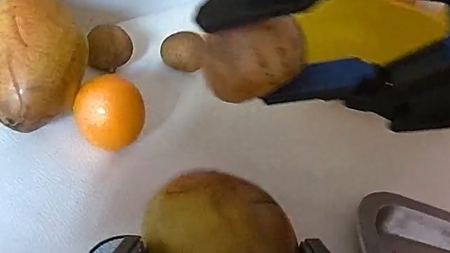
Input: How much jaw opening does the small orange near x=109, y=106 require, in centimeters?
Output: 3.2 cm
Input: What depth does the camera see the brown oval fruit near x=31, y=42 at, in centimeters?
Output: 19.6 cm
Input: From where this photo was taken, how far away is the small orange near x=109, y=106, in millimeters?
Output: 217 mm
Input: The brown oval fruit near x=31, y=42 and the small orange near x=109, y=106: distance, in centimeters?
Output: 4.5 cm
